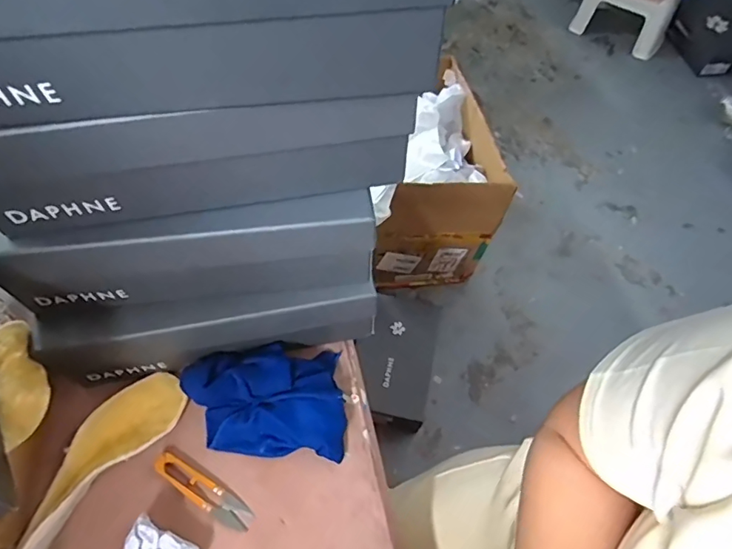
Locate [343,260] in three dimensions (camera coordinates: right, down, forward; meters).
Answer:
(-0.019, -0.012, 0.422)

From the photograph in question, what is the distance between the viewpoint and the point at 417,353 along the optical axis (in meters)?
1.177

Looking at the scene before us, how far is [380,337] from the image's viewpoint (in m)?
1.150

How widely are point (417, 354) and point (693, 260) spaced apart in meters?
0.861

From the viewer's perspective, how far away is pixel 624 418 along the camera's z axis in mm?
278

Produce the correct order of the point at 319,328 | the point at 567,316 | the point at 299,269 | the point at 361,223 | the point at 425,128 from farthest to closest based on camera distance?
1. the point at 567,316
2. the point at 425,128
3. the point at 319,328
4. the point at 299,269
5. the point at 361,223

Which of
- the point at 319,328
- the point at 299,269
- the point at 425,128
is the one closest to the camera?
the point at 299,269

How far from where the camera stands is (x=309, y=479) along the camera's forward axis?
1.485 ft

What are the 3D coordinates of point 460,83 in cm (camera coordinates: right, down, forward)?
(22.8, -45.8, 119.2)

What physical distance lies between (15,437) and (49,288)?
11.5cm

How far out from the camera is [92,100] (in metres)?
0.276

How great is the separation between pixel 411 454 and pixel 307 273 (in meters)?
0.767

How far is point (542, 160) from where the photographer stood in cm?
158.6

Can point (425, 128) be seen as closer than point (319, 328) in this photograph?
No

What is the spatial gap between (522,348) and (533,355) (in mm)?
29

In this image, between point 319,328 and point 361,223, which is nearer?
point 361,223

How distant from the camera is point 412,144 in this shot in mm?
1147

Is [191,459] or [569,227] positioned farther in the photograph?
[569,227]

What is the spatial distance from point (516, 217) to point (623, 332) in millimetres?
427

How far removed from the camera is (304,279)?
17.35 inches

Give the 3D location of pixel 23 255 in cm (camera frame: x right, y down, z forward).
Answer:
(-24.5, -1.4, 35.6)

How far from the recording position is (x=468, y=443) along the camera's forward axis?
1.123 meters

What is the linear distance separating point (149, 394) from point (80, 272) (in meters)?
0.153
